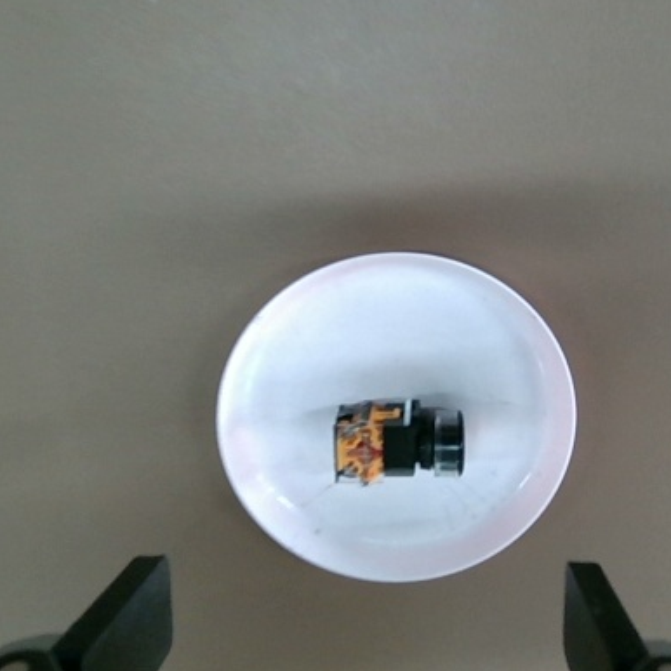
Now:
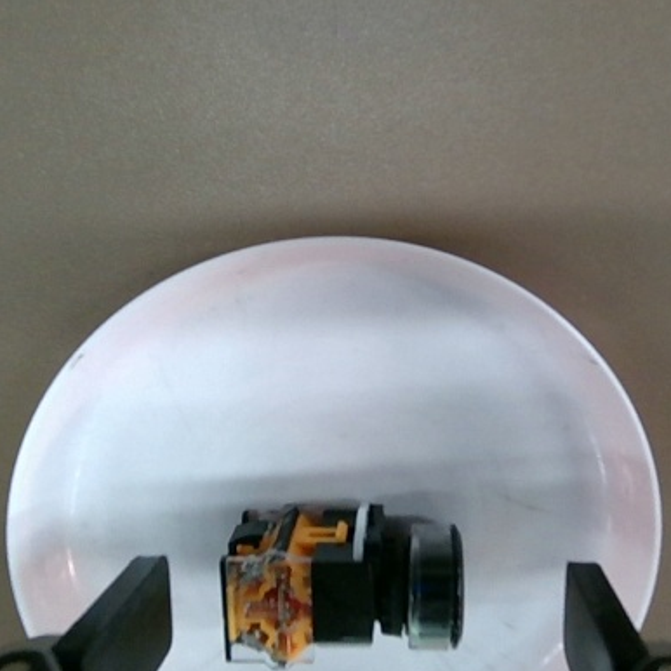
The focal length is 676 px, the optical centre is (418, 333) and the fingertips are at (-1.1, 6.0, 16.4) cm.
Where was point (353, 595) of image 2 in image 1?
[404, 446]
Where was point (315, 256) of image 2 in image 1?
[382, 263]
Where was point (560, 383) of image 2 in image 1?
[520, 332]
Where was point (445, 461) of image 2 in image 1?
[454, 374]
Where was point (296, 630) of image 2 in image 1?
[373, 465]
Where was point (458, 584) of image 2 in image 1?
[461, 442]
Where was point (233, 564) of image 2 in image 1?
[340, 427]
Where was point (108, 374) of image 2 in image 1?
[268, 328]
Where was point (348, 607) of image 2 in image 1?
[402, 451]
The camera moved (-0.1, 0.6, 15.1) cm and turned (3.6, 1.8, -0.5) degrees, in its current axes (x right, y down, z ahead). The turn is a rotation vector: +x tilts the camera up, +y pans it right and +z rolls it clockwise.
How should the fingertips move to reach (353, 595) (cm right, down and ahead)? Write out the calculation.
In image 1: (404, 446)
Lens distortion: small
Corrected for the turn = (404, 446) rotated by (-3.6, -1.8, 0.5) degrees = (381, 490)
Parallax in y = 490 - 595 = -105 px
Pixels from centre = 490 - 333 = 157 px
Depth = (focal length * move down - pixels from centre * move ahead) / parallax = (676 * 0.6 - 157 * 15.1) / (-105) = (405.6 - 2370.7) / (-105) = -1965.1 / (-105) = 18.7 cm
Right of the camera = (x - centre x) * depth / focal length = (353 - 418) * 18.7 / 676 = -1.8 cm
Down from the camera = (y - centre y) * depth / focal length = (595 - 333) * 18.7 / 676 = 7.2 cm
Offset = (right, down, depth) - fingertips = (-1.8, 7.2, 18.7) - (-1.1, 6.0, 16.4) = (-0.7, 1.2, 2.3) cm
Between the fingers? no
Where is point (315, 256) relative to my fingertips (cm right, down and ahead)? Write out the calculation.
In image 1: (382, 263)
Lens distortion: small
Corrected for the turn = (382, 263) rotated by (-3.6, -1.8, 0.5) degrees = (361, 305)
Parallax in y = 305 - 256 = 49 px
Pixels from centre = 305 - 333 = -28 px
Depth = (focal length * move down - pixels from centre * move ahead) / parallax = (676 * 0.6 - (-28) * 15.1) / 49 = (405.6 - (-422.8)) / 49 = 828.4 / 49 = 16.9 cm
Right of the camera = (x - centre x) * depth / focal length = (315 - 418) * 16.9 / 676 = -2.6 cm
Down from the camera = (y - centre y) * depth / focal length = (256 - 333) * 16.9 / 676 = -1.9 cm
Offset = (right, down, depth) - fingertips = (-2.6, -1.9, 16.9) - (-1.1, 6.0, 16.4) = (-1.5, -7.9, 0.5) cm
Between the fingers? no
